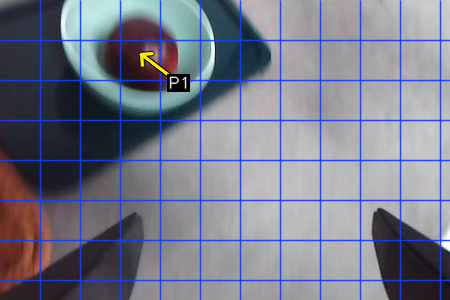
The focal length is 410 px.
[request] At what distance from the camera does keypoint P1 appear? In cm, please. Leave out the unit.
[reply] 33.4
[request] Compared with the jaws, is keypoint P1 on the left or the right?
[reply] left
